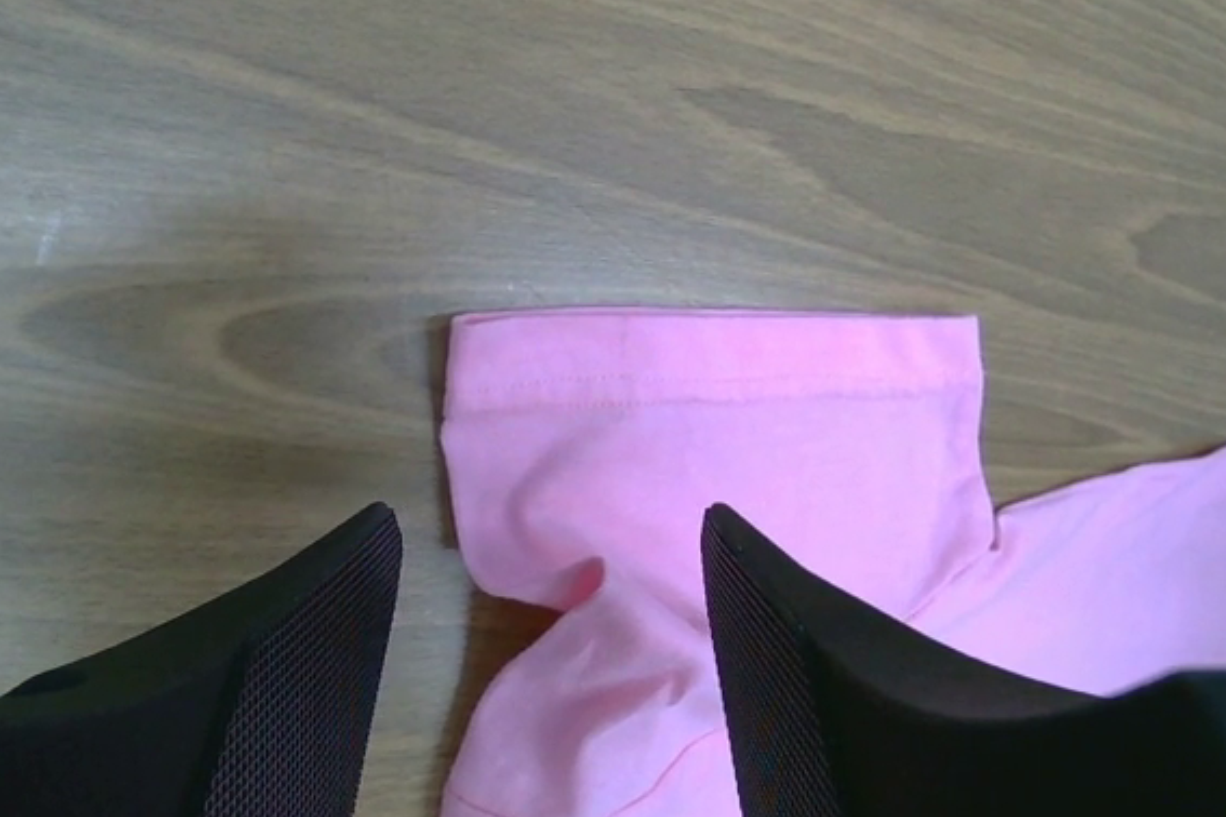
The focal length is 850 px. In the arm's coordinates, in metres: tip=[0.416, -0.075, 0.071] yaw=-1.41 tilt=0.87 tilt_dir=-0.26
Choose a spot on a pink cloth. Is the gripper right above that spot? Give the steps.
Pink cloth: at (602, 426)
Going straight down, the gripper lands at: (452, 461)
Offset right in the image ≈ 0.040 m
Offset up in the image ≈ 0.006 m
Image right, in the arm's axes = (cos(yaw), sin(yaw)) = (cos(-1.41), sin(-1.41)) = (0.160, -0.987)
Image up, in the arm's axes = (-sin(yaw), cos(yaw)) = (0.987, 0.160)
Move = offset right × image right + offset up × image up = 0.040 × (0.160, -0.987) + 0.006 × (0.987, 0.160) = (0.012, -0.039) m
New position = tip + move = (0.416, -0.075) + (0.012, -0.039) = (0.428, -0.114) m
Length of the move = √(0.012² + (-0.039)²) = 0.041 m
Lined up (within 0.02 m)? 0.041 ≥ 0.02, so no
